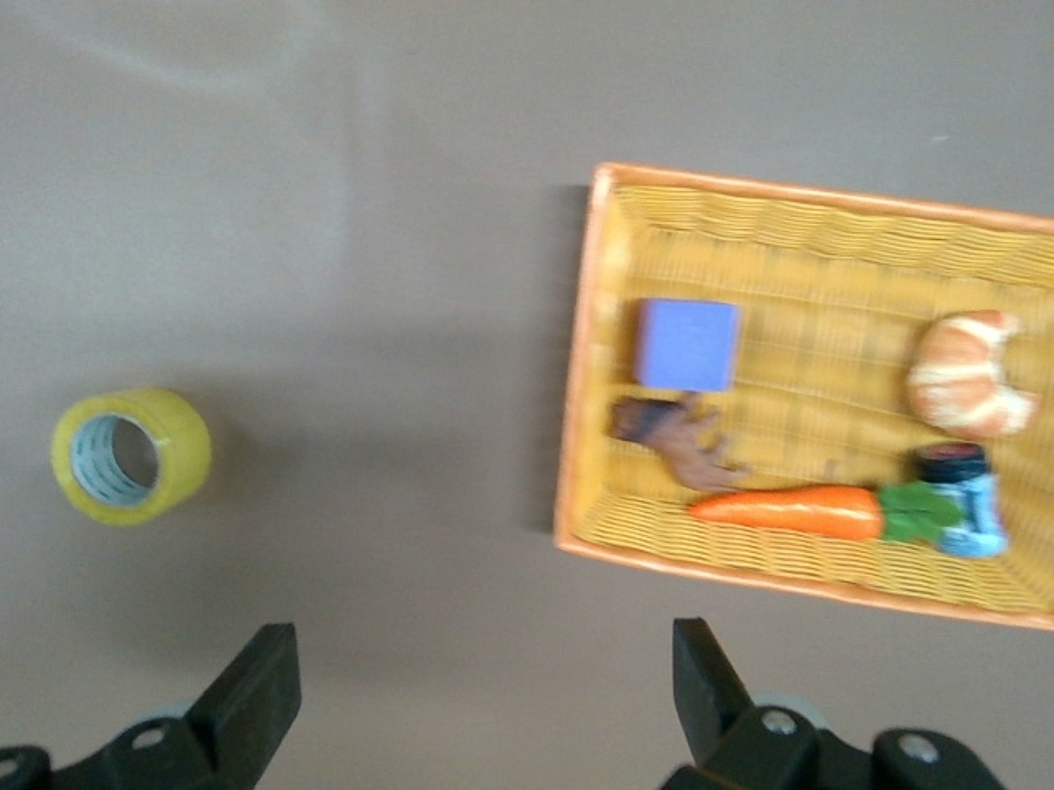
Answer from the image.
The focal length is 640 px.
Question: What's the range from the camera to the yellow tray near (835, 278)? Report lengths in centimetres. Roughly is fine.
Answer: ~49 cm

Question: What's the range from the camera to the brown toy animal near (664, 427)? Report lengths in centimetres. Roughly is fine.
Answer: ~49 cm

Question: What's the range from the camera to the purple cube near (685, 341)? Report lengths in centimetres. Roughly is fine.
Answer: ~45 cm

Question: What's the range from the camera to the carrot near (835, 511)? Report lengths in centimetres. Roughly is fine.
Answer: ~49 cm

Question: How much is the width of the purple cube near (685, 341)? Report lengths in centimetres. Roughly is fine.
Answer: ~7 cm

